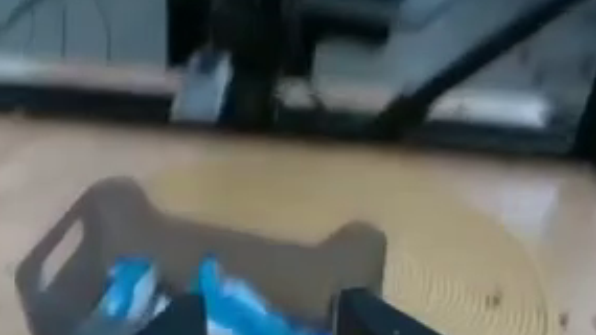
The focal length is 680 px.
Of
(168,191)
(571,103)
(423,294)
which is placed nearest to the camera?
(423,294)

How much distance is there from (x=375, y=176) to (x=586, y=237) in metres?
0.191

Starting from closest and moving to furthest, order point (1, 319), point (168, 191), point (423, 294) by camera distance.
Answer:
point (1, 319)
point (423, 294)
point (168, 191)

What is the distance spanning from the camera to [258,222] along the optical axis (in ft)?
1.922

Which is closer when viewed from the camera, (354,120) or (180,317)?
(180,317)

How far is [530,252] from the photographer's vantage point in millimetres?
595

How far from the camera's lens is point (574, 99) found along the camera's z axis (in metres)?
0.871

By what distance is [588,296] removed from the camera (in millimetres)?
547

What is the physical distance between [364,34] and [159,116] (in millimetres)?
388

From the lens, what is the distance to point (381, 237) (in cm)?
43.1

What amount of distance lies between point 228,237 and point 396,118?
0.334 meters

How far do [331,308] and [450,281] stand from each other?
0.413 feet

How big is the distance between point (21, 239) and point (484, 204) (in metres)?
0.416

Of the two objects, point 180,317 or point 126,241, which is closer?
point 180,317

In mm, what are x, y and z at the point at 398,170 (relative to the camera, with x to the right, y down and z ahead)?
(97, 4, 698)

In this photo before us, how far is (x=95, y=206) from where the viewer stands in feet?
1.452

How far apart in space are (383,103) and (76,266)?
0.463 meters

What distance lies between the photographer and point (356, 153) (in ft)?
2.372

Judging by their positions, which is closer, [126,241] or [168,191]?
[126,241]

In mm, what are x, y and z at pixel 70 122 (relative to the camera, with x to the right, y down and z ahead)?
(-252, -50, 722)

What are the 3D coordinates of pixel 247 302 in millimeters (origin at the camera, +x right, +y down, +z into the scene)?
(-33, 85, 426)

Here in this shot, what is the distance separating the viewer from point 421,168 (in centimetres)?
70.8

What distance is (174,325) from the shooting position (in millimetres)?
89
